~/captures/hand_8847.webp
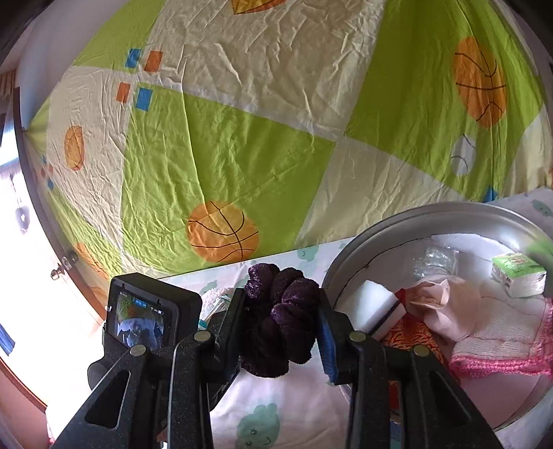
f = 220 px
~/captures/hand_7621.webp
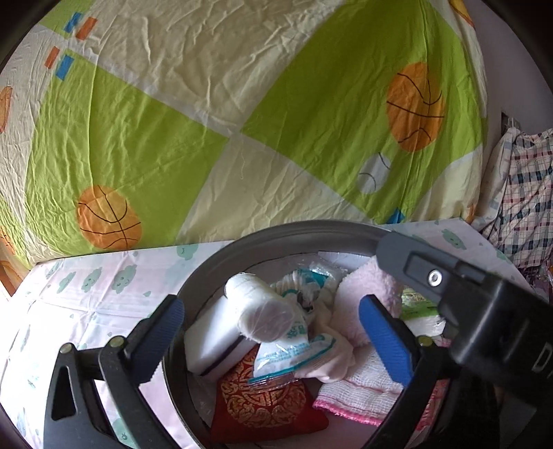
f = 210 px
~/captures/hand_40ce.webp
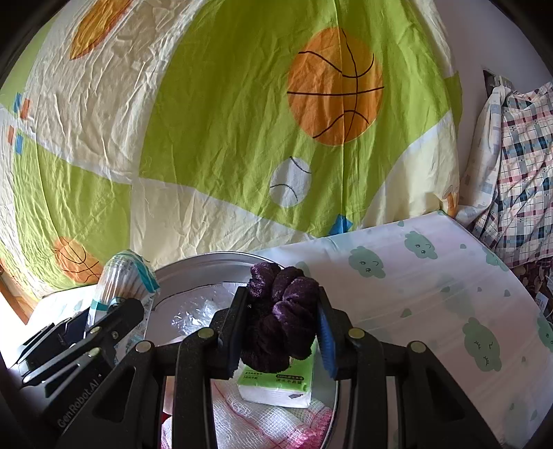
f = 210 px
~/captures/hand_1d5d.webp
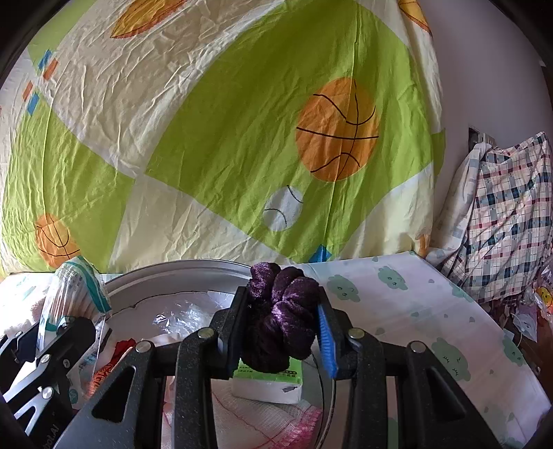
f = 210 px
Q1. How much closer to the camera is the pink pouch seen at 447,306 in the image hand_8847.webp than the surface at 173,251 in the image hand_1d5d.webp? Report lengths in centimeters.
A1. 20.7 centimetres

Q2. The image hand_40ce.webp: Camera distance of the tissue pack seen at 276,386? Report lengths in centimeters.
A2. 11.4 centimetres

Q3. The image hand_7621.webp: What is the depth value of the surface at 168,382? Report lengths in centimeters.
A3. 10.0 centimetres

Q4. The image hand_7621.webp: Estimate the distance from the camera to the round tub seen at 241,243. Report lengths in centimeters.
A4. 23.7 centimetres

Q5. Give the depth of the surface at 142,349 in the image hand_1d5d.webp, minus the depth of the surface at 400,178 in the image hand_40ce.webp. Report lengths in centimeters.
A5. -22.2 centimetres

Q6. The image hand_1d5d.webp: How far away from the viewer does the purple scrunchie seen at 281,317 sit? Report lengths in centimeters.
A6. 9.4 centimetres

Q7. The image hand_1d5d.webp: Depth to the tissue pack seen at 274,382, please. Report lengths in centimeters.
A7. 12.1 centimetres

